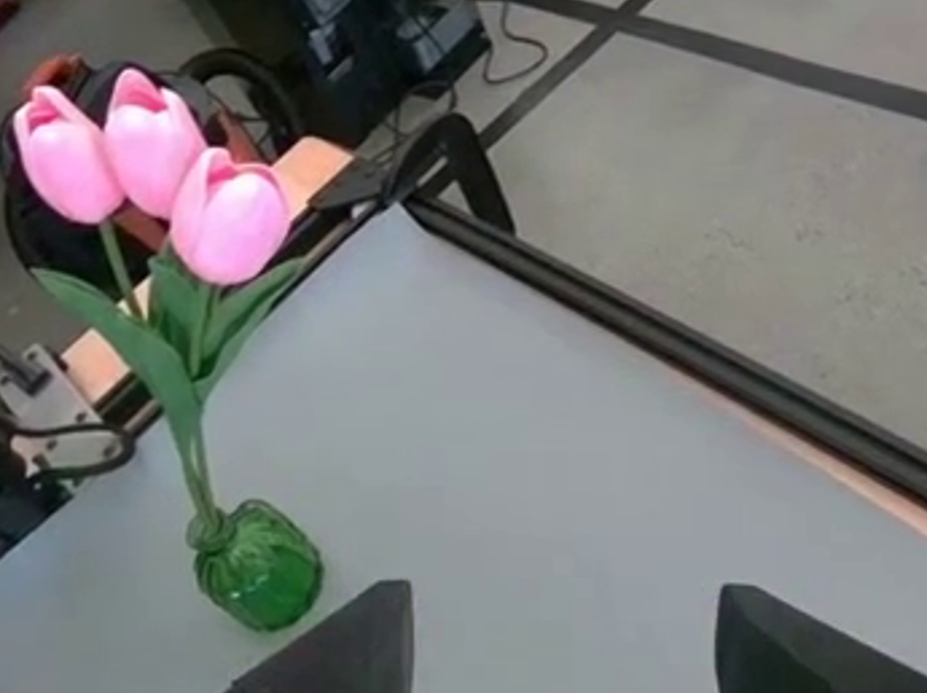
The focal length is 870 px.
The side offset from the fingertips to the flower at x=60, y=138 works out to 15 centimetres left.
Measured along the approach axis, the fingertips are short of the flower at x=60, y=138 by 21 centimetres.
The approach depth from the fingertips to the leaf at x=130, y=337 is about 25 centimetres.
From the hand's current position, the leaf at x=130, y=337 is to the left.
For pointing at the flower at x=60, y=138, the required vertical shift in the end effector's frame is up.
